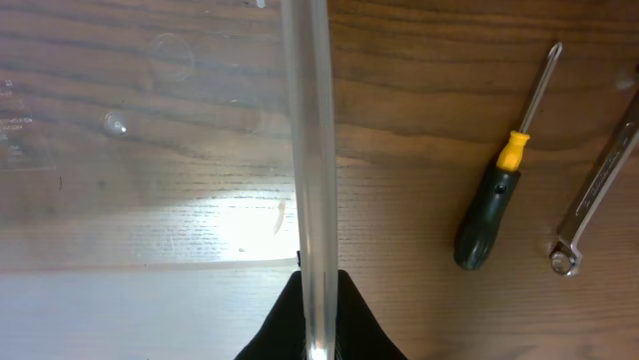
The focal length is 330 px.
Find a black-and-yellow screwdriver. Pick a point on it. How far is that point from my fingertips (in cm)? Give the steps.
Where the fingertips would meet: pixel (315, 297), depth ~ 9.5 cm
Black-and-yellow screwdriver: pixel (477, 230), depth ~ 21.2 cm
Ahead = object depth - fingertip depth = 21.2 - 9.5 = 11.7 cm
Right of the fingertips ~ 10.6 cm
Down from the fingertips ~ -0.1 cm
Distance = sqrt(ahead**2 + right**2 + down**2) = sqrt(11.7**2 + 10.6**2 + (-0.1)**2) = 15.8 cm
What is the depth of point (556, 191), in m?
0.224
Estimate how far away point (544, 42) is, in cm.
17.7
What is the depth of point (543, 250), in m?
0.247
